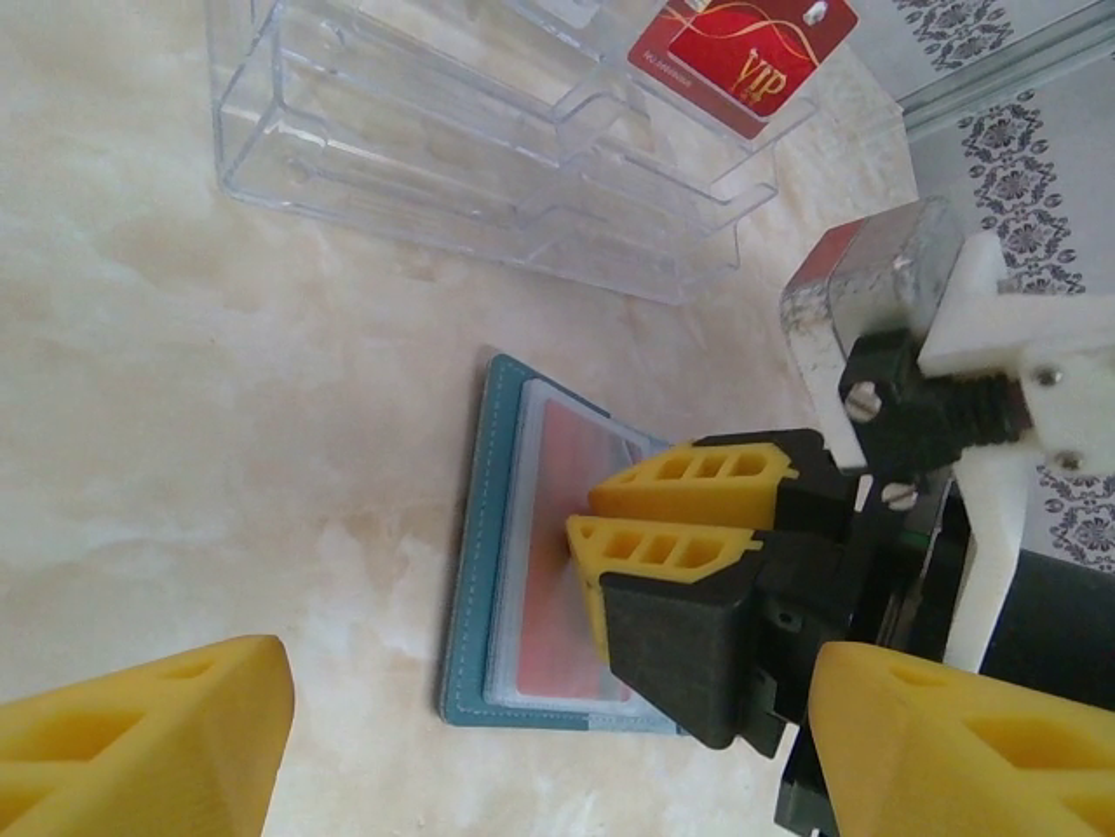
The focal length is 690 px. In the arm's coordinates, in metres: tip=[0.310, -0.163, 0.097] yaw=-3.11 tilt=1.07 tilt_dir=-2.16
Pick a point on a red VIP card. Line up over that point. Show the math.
Red VIP card: pixel (737, 56)
Going straight down, the gripper lands at: (269, 669)
Offset right in the image ≈ 0.102 m
Offset up in the image ≈ 0.199 m
Image right, in the arm's axes = (cos(yaw), sin(yaw)) = (cos(-3.11), sin(-3.11)) = (-1.000, -0.032)
Image up, in the arm's axes = (-sin(yaw), cos(yaw)) = (0.032, -1.000)
Move = offset right × image right + offset up × image up = 0.102 × (-1.000, -0.032) + 0.199 × (0.032, -1.000) = (-0.096, -0.202) m
Target = tip + move = (0.310, -0.163) + (-0.096, -0.202) = (0.214, -0.365) m
Distance to move = √((-0.096)² + (-0.202)²) = 0.224 m
Lined up already (within 0.02 m)? 0.224 ≥ 0.02, so no
